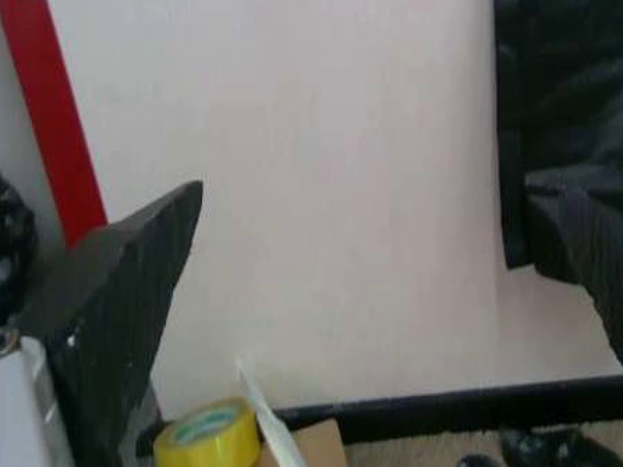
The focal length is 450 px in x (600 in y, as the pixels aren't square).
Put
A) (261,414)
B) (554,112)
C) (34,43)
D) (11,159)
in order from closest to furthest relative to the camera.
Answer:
(554,112)
(261,414)
(34,43)
(11,159)

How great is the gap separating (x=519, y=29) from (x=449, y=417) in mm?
385

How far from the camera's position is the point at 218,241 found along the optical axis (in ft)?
1.805

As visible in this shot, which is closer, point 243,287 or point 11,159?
point 243,287

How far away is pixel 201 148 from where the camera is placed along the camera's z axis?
51.1 centimetres

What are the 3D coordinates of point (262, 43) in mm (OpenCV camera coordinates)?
(-48, -147, 465)

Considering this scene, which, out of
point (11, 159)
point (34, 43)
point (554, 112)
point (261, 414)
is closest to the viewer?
point (554, 112)

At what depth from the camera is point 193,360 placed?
615mm

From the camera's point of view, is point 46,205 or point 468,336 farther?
point 46,205

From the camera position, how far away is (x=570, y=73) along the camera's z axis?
15.75 inches

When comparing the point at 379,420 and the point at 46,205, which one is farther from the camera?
the point at 46,205

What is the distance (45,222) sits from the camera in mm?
789

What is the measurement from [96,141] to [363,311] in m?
0.344

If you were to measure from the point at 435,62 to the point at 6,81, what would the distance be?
2.162 ft

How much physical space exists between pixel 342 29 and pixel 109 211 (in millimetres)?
317

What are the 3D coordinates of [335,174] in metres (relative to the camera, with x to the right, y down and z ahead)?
(0.029, -0.049, 0.506)

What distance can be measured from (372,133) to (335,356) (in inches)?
9.10

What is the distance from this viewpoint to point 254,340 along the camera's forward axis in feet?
1.953

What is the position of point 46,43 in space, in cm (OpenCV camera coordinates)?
(-35.9, -19.5, 62.9)

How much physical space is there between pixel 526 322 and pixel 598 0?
0.970 ft

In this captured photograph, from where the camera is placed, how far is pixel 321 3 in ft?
1.458

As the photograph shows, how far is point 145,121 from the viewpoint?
507mm

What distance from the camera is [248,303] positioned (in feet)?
1.889
